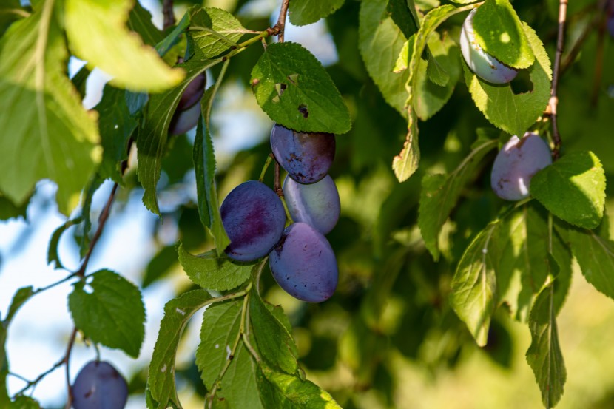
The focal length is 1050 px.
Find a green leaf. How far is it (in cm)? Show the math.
Pixel: (160, 132)
Endpoints: (143, 201), (199, 55)
Size in pixels = sqrt((199 - 143)^2 + (201 - 55)^2) = 156 px
Real size: about 8.1 cm
Depth = focal length * real size / size in pixels = 1050 * 8.1 / 156 = 54.5 cm
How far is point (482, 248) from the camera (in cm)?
63.5
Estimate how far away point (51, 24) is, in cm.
42.2
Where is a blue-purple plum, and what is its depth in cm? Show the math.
Pixel: (252, 220)
Endpoints: (248, 260), (256, 180)
Size in pixels = sqrt((256 - 248)^2 + (260 - 180)^2) = 80 px
Real size: about 4.2 cm
Depth = focal length * real size / size in pixels = 1050 * 4.2 / 80 = 55.1 cm
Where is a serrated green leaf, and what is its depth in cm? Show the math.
Pixel: (207, 177)
Endpoints: (206, 91), (217, 254)
Size in pixels = sqrt((217 - 206)^2 + (254 - 91)^2) = 163 px
Real size: about 7.7 cm
Depth = focal length * real size / size in pixels = 1050 * 7.7 / 163 = 49.6 cm
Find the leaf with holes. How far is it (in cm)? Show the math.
Pixel: (298, 91)
Endpoints: (261, 56), (345, 132)
Size in pixels = sqrt((345 - 261)^2 + (132 - 56)^2) = 113 px
Real size: about 5.7 cm
Depth = focal length * real size / size in pixels = 1050 * 5.7 / 113 = 53.0 cm
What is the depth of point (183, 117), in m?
0.67
